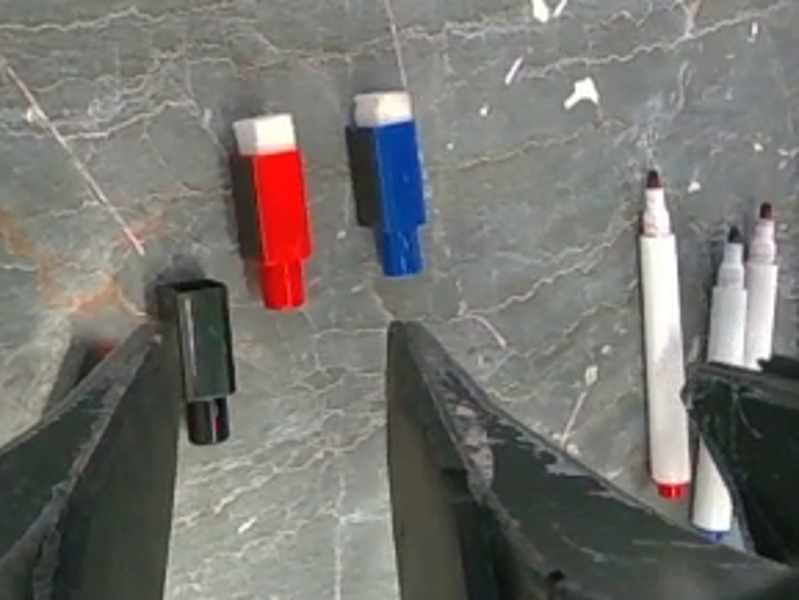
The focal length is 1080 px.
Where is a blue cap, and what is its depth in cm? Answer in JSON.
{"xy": [388, 183], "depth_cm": 23.5}
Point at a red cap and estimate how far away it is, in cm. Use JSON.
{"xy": [269, 203], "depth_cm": 22.3}
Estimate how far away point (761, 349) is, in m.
0.298
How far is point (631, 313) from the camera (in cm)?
28.6
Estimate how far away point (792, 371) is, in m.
0.259
